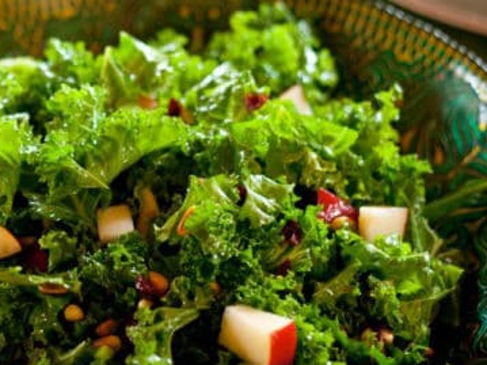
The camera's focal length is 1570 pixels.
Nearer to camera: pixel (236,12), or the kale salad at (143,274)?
Closer: the kale salad at (143,274)
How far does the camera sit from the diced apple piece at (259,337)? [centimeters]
54.0 centimeters or so.
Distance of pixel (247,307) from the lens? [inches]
Roughly 21.7 inches.
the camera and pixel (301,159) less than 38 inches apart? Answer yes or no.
Yes
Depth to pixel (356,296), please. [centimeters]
Approximately 57.5 centimeters.
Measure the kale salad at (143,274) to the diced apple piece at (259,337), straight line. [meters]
Just about 0.053 meters.
